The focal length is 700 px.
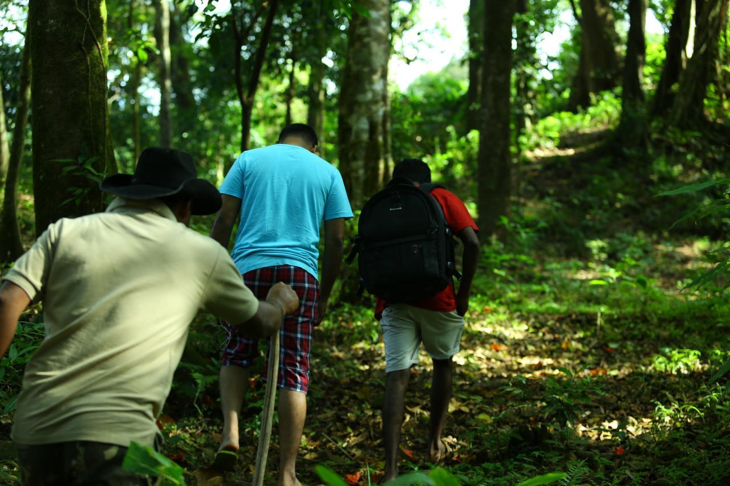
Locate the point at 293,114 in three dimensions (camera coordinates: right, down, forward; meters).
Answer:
(-3.82, -6.85, 37.59)

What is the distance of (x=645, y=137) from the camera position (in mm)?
16188

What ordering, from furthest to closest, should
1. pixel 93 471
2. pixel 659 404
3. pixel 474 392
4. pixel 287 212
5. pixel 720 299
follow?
pixel 720 299, pixel 474 392, pixel 659 404, pixel 287 212, pixel 93 471

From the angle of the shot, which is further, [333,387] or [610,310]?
[610,310]

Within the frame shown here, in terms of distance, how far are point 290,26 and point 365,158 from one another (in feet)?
20.9

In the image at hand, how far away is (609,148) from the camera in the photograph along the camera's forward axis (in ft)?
56.1

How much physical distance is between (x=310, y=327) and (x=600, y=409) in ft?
9.57

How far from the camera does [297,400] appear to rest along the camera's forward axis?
4105 millimetres

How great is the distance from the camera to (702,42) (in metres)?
14.5

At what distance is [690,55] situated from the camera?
1563cm

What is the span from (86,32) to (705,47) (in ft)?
44.2

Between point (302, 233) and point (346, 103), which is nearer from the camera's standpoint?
point (302, 233)

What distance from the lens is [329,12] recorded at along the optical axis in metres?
13.2

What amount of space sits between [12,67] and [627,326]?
42.7 feet

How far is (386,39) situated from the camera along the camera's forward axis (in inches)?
344

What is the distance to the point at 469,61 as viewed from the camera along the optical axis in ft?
67.1

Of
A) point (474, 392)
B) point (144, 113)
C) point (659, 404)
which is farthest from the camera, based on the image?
point (144, 113)

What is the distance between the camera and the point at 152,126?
23.9 metres

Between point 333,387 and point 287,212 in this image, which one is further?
point 333,387

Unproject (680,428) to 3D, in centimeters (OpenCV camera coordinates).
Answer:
(226, 133, 505)

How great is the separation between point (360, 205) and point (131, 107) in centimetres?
1705

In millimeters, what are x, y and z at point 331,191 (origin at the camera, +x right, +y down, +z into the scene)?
(-212, -329, 4465)

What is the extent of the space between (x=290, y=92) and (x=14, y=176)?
26.9ft
